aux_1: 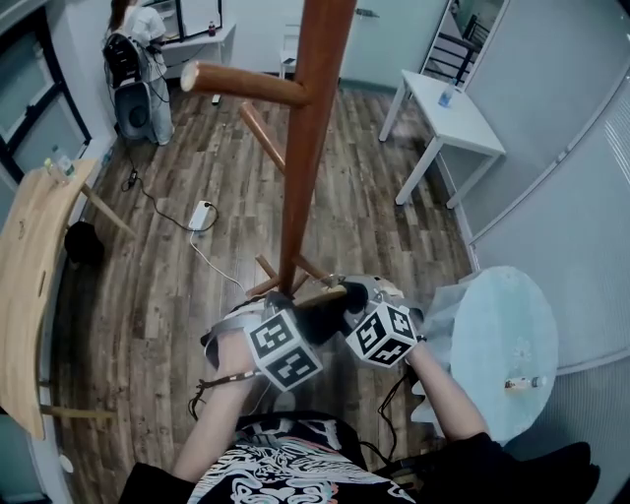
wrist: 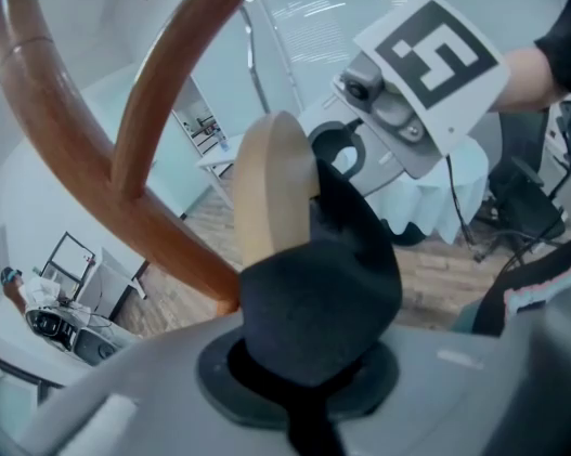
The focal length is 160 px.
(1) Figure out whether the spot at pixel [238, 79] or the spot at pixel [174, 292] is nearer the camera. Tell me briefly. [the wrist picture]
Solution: Looks like the spot at pixel [238, 79].
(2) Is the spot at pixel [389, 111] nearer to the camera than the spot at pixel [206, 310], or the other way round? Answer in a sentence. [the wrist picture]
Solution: The spot at pixel [389, 111] is closest.
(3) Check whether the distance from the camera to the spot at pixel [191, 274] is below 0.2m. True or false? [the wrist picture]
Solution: True
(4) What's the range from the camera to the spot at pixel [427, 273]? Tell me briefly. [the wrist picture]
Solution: 0.88m, roughly.
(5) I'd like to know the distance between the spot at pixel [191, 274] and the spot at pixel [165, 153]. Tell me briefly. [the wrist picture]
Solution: approx 2.94m
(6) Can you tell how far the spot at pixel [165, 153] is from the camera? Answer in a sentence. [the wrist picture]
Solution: It's 2.09m away.
